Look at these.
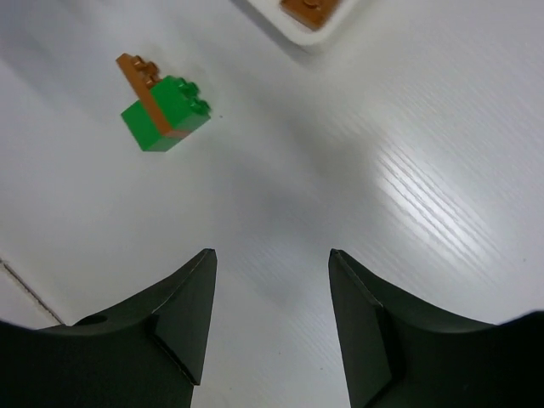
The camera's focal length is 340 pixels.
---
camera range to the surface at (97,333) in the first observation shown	55 mm
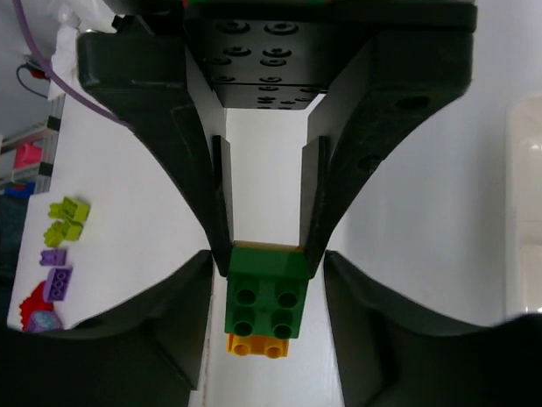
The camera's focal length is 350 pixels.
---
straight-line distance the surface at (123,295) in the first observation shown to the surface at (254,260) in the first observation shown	128 mm
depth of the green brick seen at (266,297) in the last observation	135 mm
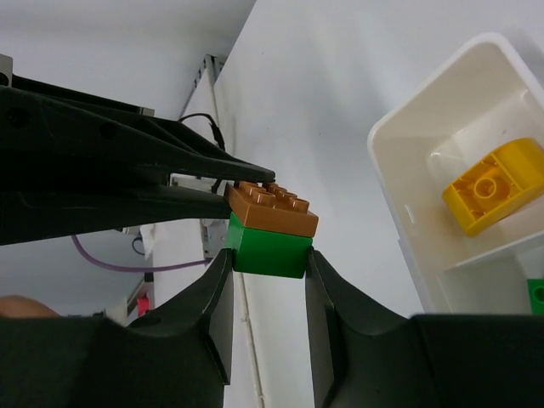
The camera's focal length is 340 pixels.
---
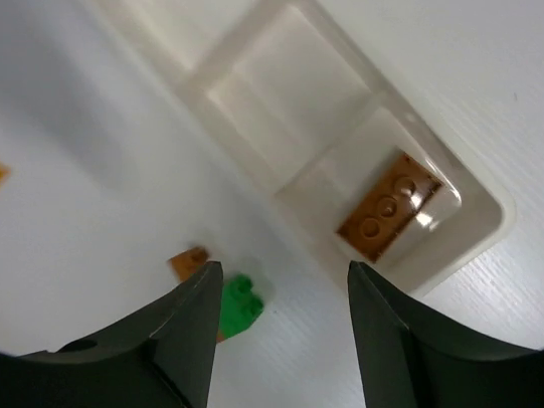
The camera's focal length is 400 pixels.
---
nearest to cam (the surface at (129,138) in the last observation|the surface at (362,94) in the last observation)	The surface at (362,94) in the last observation
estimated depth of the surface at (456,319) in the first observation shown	72 mm
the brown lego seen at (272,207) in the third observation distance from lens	136 mm
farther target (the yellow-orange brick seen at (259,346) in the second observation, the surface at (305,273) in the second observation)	The yellow-orange brick seen at (259,346) in the second observation
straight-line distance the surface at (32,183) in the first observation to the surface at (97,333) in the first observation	313 mm
